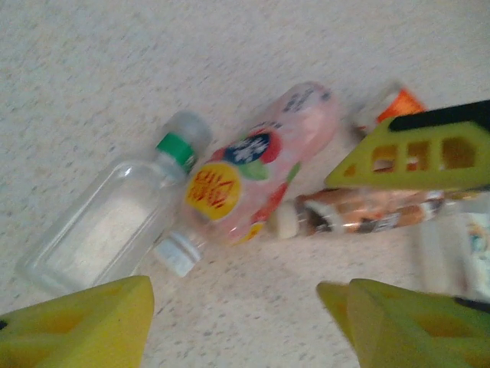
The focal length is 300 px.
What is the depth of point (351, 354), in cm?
27.2
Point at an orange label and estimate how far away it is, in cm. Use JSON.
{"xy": [215, 188], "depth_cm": 21.0}
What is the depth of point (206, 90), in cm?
29.9
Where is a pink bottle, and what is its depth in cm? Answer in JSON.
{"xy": [239, 187], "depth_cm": 21.3}
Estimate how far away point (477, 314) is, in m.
0.066
